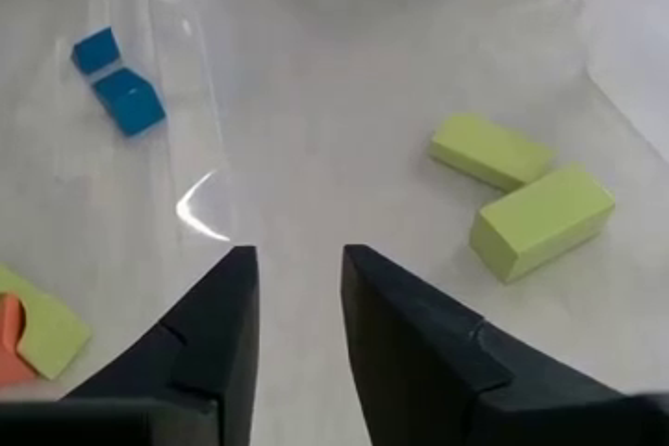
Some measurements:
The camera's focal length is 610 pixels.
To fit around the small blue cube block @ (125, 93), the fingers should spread 3 cm.
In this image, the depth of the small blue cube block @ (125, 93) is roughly 40 cm.
